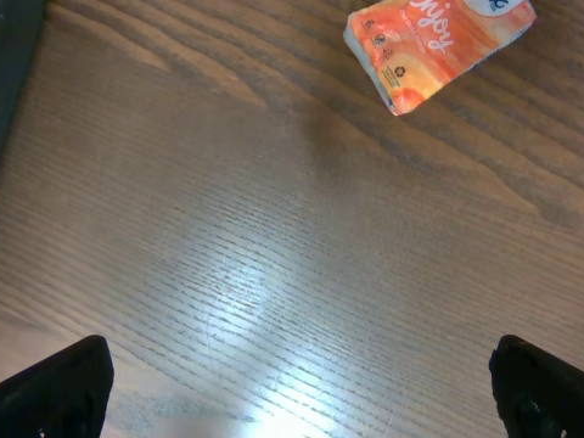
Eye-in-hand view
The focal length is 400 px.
What's the distance from my viewpoint to the spot at (198, 378)? [mm] Number only. 250
For this image, determine the depth of the spot at (421, 355). [mm] Number only. 232
Give the depth of the spot at (164, 393) relative to the camera. [mm] Number only. 254
